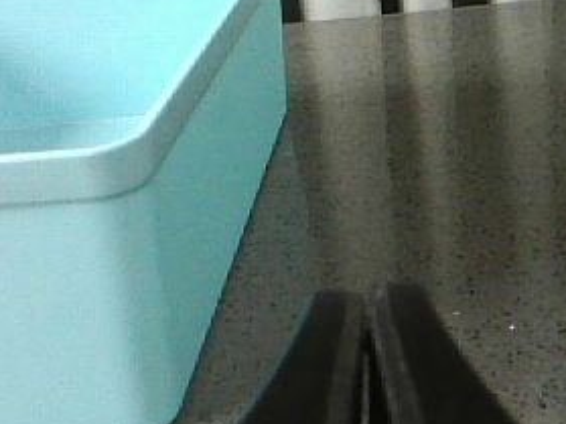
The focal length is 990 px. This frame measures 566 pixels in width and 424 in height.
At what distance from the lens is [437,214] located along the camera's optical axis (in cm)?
45.1

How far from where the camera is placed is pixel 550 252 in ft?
1.322

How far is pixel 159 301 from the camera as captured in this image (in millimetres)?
329

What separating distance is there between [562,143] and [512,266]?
12.5 cm

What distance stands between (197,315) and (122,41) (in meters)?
0.265

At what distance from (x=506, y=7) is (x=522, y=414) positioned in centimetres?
48.6

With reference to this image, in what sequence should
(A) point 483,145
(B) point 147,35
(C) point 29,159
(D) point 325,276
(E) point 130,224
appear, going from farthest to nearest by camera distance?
(B) point 147,35, (A) point 483,145, (D) point 325,276, (E) point 130,224, (C) point 29,159

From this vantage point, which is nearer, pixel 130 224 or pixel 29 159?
pixel 29 159

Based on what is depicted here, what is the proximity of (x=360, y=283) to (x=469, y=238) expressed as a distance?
0.054 metres

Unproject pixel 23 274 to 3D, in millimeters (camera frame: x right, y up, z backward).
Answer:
(-76, -18, -308)

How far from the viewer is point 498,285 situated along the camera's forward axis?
38.8 centimetres

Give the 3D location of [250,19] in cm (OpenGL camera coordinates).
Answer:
(-1.6, 9.0, -46.3)

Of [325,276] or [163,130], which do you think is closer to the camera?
[163,130]

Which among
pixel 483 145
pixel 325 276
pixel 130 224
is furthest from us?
pixel 483 145

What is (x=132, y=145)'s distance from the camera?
0.972ft

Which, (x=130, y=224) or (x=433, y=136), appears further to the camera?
(x=433, y=136)

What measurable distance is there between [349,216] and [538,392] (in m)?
0.157

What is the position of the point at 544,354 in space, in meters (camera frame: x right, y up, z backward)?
(0.090, -0.049, -0.343)

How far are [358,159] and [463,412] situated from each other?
437 millimetres

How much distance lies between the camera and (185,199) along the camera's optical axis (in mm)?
354

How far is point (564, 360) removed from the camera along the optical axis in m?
0.338

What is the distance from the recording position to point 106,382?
32.8 centimetres

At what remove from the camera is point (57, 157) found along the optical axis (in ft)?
0.939
